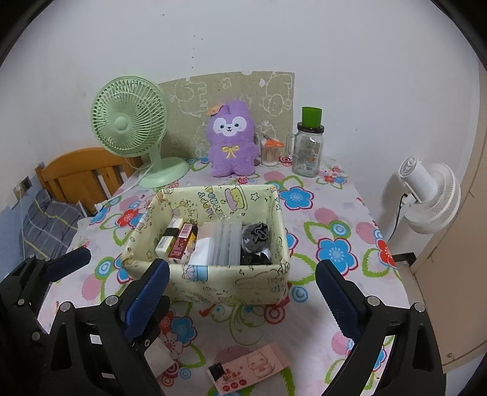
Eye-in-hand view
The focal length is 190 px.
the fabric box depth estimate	180 mm.
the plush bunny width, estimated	127 mm.
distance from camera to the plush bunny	469 mm.
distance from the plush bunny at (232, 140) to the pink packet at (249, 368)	480 mm.
